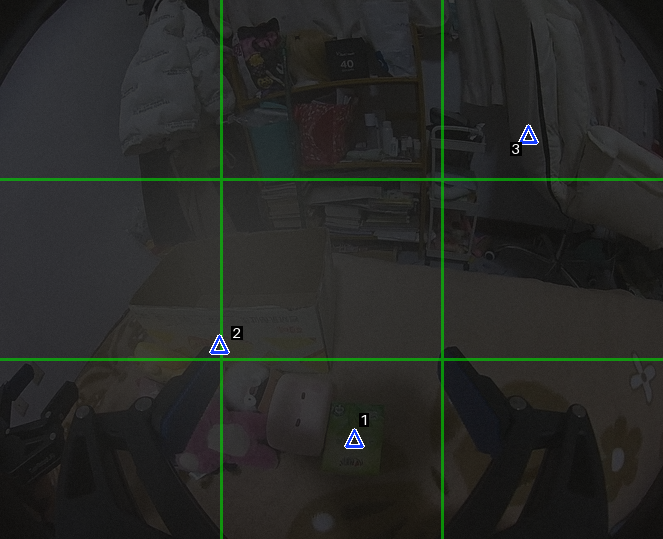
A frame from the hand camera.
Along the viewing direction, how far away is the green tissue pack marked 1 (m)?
The green tissue pack marked 1 sits 0.197 meters from the camera.
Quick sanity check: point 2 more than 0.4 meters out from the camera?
No.
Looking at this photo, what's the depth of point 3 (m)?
The distance between the camera and point 3 comes out to 0.441 meters.
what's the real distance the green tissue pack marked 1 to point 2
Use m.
Between the green tissue pack marked 1 and point 2, the distance is 0.176 meters.
